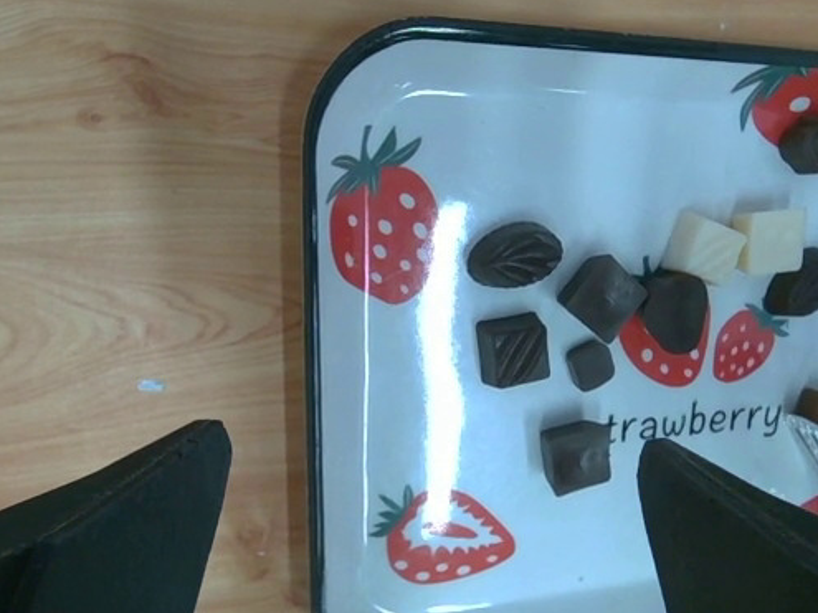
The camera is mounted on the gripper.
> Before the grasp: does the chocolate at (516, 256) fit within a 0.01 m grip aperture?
no
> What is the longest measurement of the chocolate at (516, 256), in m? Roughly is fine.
0.04 m
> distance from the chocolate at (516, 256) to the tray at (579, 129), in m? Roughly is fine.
0.06 m
